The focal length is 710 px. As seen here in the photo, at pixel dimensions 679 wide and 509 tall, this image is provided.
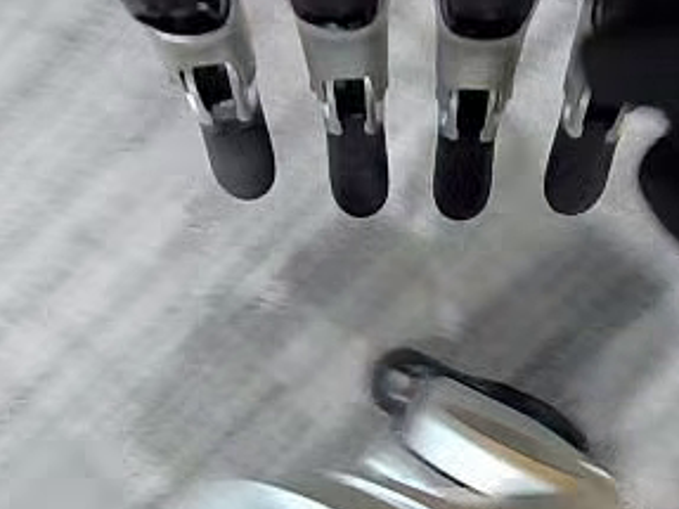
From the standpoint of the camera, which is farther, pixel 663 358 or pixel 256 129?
pixel 663 358

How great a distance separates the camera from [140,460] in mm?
551

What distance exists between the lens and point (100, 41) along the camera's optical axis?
583 millimetres

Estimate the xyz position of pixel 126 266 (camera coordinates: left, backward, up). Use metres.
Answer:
(0.154, -0.565, -0.012)

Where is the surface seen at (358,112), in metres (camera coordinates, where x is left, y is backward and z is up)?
(-0.005, -0.172, 0.031)

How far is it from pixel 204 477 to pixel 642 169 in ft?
1.667

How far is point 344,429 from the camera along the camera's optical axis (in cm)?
53.0

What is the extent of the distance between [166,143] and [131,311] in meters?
0.125

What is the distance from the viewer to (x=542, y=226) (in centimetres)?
51.8

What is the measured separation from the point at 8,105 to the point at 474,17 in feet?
1.736

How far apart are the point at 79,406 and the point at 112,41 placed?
266 mm

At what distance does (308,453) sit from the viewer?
0.532 metres

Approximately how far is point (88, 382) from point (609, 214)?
0.406 m

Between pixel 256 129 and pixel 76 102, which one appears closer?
pixel 256 129

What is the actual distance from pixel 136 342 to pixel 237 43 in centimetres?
44.1

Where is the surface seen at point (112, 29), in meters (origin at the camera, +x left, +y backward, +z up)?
(0.158, -0.582, 0.155)

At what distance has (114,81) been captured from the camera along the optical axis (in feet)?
1.899

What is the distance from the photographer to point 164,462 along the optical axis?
548mm

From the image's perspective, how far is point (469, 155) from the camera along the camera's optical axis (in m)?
0.176

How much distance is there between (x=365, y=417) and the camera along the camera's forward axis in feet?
1.733
